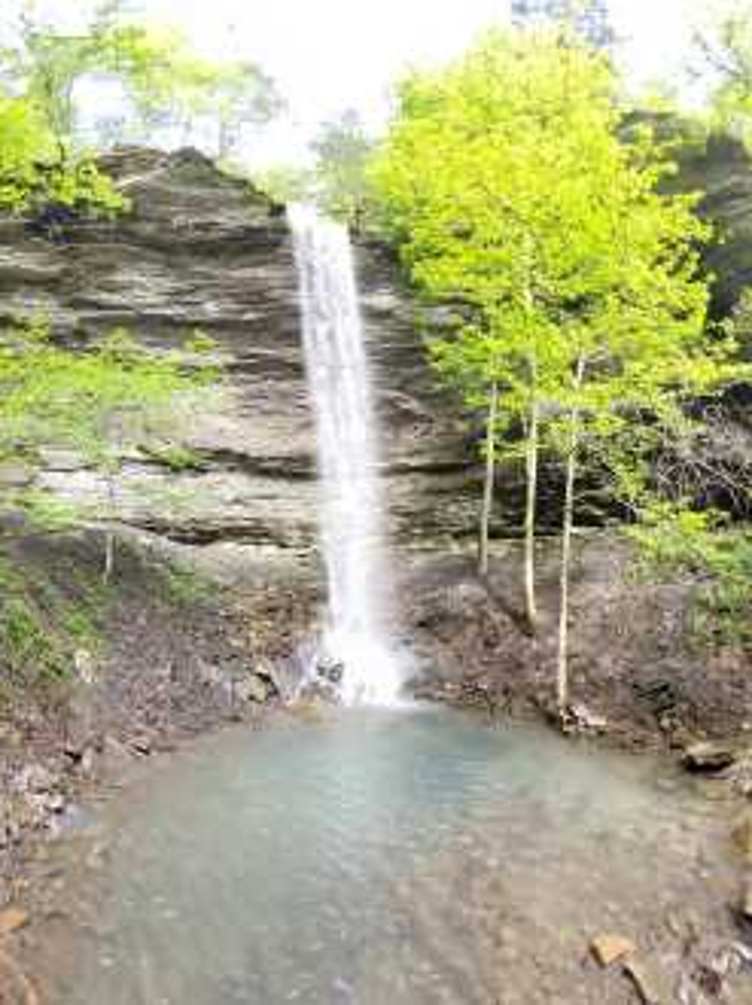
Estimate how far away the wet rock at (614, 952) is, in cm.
484.8
